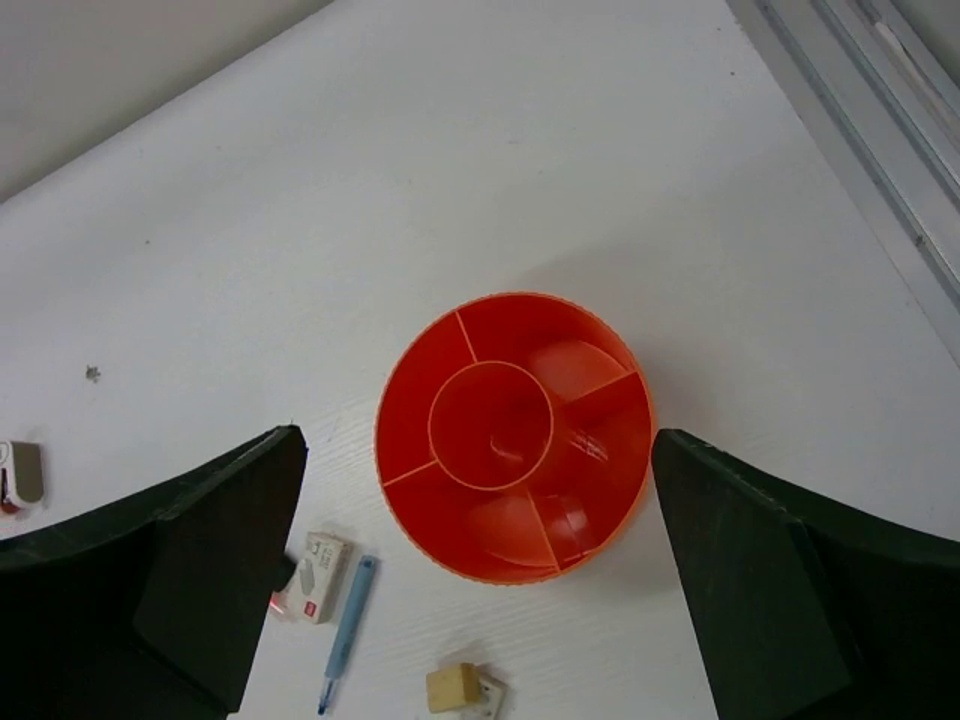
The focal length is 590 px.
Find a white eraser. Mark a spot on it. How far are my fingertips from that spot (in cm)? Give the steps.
Where the fingertips would meet: pixel (475, 440), depth ~ 14.9 cm
White eraser: pixel (315, 584), depth ~ 40.0 cm
Forward = object depth - fingertip depth = 40.0 - 14.9 = 25.1 cm
Right of the fingertips ~ -10.8 cm
Down from the fingertips ~ 13.3 cm
Total distance = sqrt(forward**2 + right**2 + down**2) = sqrt(25.1**2 + (-10.8)**2 + 13.3**2) = 30.4 cm
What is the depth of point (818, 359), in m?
0.34
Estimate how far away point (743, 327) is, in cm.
36.3
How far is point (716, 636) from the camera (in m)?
0.11
